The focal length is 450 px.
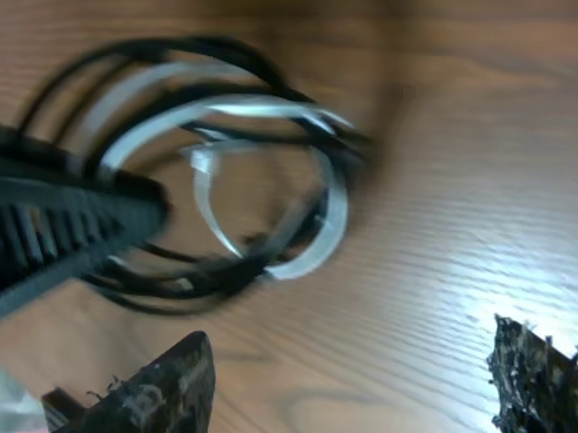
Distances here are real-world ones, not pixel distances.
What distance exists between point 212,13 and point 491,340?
246 mm

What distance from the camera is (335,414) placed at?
11.50 inches

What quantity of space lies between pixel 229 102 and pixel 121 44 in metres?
0.226

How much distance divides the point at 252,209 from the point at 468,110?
15.6cm

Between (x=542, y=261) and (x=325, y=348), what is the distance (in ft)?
0.486

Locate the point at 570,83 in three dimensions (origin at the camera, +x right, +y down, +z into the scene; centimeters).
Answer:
(10.8, -5.1, 15.9)

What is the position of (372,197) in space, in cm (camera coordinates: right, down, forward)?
(4.4, -1.0, 23.3)

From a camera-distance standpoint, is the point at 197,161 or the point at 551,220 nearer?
the point at 551,220

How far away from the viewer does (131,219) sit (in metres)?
0.167

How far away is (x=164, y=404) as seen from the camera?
0.243 ft

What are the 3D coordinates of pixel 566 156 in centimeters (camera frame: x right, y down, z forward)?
(11.0, -2.4, 16.5)

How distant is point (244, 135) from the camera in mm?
287

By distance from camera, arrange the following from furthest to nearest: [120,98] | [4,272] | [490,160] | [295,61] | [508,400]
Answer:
[120,98] → [295,61] → [490,160] → [4,272] → [508,400]

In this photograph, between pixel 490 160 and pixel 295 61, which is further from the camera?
pixel 295 61

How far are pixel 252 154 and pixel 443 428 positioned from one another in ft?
0.641

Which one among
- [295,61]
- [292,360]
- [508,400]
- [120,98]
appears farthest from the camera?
[120,98]

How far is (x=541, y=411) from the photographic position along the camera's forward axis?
0.068 m

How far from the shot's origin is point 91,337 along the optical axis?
53.5cm

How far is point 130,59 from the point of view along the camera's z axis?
1.150 ft

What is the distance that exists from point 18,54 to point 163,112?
400 millimetres

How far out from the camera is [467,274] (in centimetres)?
20.6

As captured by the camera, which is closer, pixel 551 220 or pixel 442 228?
pixel 551 220

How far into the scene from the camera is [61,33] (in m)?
0.412
